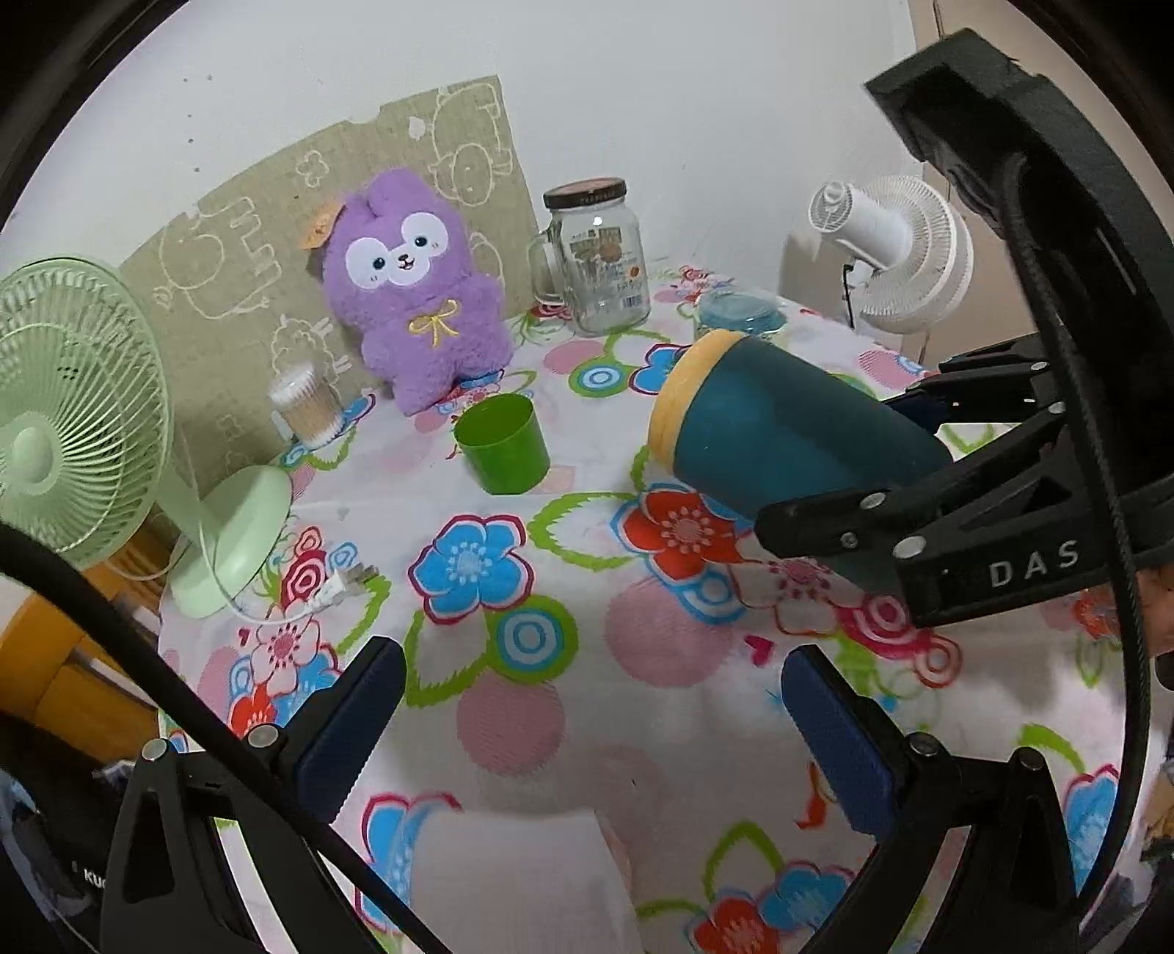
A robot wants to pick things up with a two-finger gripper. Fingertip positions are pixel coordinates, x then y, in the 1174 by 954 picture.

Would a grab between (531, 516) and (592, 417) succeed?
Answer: No

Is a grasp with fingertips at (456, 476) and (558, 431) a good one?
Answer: Yes

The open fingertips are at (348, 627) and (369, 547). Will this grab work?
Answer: Yes

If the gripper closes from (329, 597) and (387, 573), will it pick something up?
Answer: No

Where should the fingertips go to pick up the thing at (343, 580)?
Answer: [[318, 580], [371, 614]]

